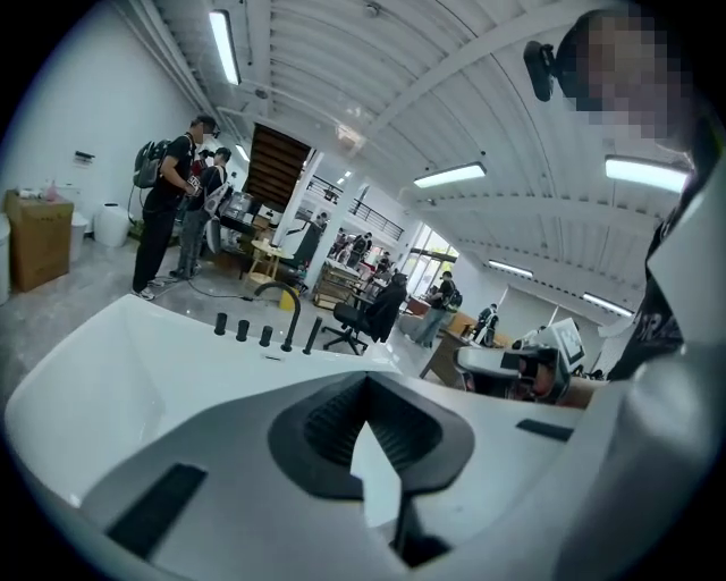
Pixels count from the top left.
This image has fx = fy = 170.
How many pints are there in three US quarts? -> There are six US pints in three US quarts.
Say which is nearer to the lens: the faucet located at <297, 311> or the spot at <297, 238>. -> the faucet located at <297, 311>
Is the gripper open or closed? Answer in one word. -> Open
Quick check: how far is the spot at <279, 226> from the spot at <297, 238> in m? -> Just about 0.44 m.
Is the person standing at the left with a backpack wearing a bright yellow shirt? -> No, it's black.
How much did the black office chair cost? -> The photo can't show what the chair cost, so I can't tell.
